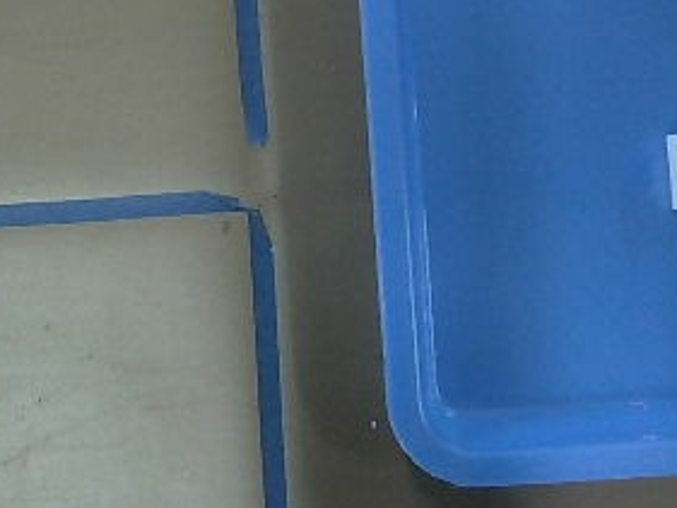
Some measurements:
depth of the tray at pixel (560, 66) (cm): 49.2
depth of the spot at (169, 188) (cm): 48.5
depth of the spot at (560, 374) (cm): 50.6
depth of the spot at (504, 73) (cm): 49.0
depth of the spot at (268, 388) (cm): 49.7
depth of the spot at (138, 229) (cm): 48.6
